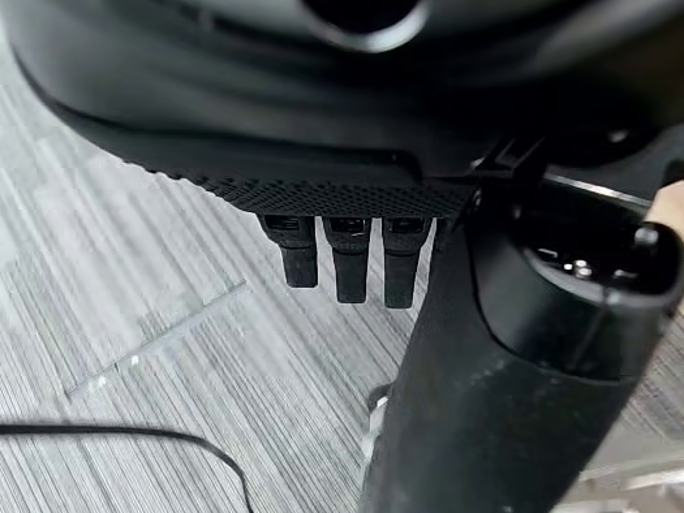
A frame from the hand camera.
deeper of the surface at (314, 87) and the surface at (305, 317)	The surface at (305, 317)
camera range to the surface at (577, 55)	0.046 m
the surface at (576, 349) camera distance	0.053 m
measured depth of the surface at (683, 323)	0.425 m
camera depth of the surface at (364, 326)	0.492 m
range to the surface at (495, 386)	0.064 m
